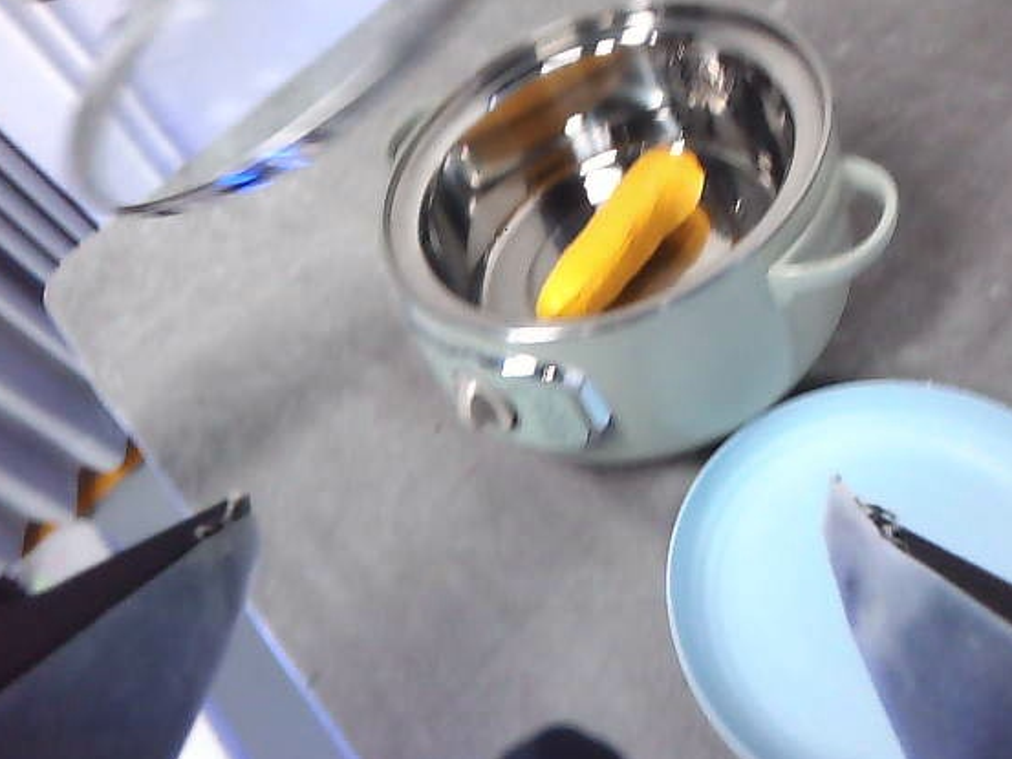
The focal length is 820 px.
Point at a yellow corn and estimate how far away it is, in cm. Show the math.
Pixel: (624, 229)
Edges: (593, 216), (649, 263)
Size in the image = √((649 − 593)² + (263 − 216)²) = 73 px
Physical size ≈ 4.1 cm
Distance from the camera = focal length × physical size / size in the image = 820 × 4.1 / 73 = 46.1 cm
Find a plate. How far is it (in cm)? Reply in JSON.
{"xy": [778, 577], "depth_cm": 40.1}
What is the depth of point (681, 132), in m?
0.488
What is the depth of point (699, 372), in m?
0.386
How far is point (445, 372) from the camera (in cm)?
42.5
